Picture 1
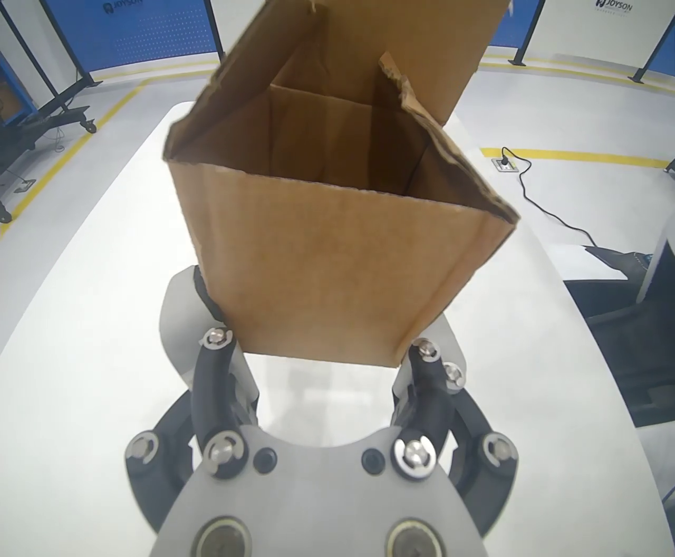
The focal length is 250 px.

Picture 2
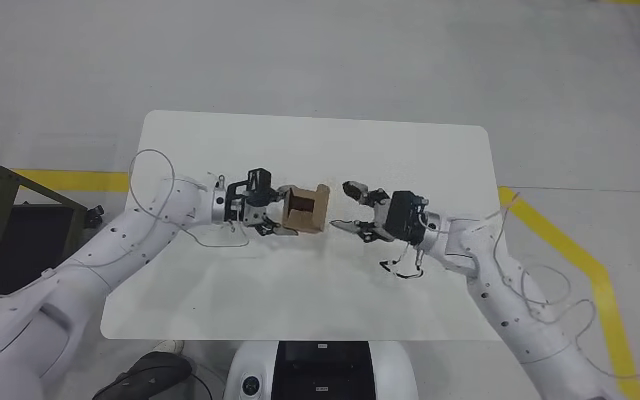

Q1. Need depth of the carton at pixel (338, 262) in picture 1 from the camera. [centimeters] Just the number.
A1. 6.9

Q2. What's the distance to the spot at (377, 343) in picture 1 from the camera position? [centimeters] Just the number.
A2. 10.0

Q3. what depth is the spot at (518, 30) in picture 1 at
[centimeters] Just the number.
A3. 209.1

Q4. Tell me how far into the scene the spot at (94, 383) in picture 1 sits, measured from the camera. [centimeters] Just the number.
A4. 20.4

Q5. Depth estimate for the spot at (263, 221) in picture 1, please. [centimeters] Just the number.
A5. 6.2

